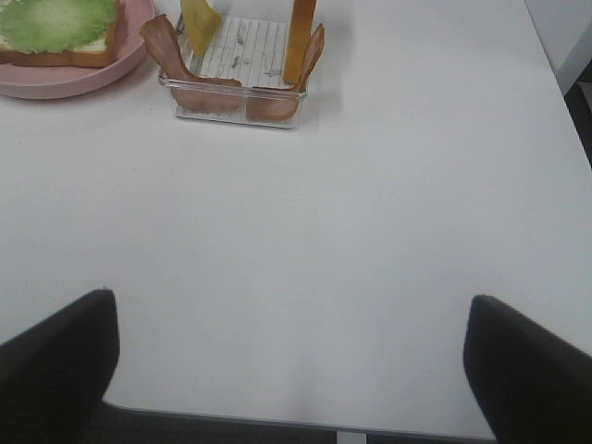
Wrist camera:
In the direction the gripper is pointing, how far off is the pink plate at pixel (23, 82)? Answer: In the pointing direction, the distance still to close between the jaws and the pink plate at pixel (23, 82) is 36.2 cm.
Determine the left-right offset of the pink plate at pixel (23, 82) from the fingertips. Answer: Compared with the fingertips, the pink plate at pixel (23, 82) sits off to the side by 25.3 cm left.
